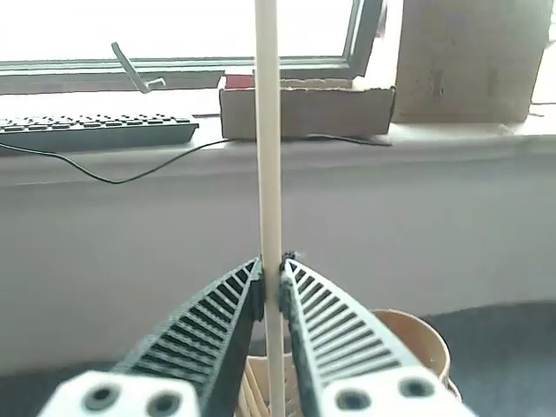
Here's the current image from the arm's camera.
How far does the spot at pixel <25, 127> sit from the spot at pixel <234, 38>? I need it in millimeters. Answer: Roughly 472 millimeters.
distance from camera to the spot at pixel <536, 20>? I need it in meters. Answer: It's 0.474 meters away.
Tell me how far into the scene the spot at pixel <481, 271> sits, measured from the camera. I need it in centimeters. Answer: I'd say 57.1 centimeters.
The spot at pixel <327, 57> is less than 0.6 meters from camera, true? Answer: No.
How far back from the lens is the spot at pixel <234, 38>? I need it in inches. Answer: I'd estimate 29.5 inches.
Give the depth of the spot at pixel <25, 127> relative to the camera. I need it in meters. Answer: About 0.379 meters.
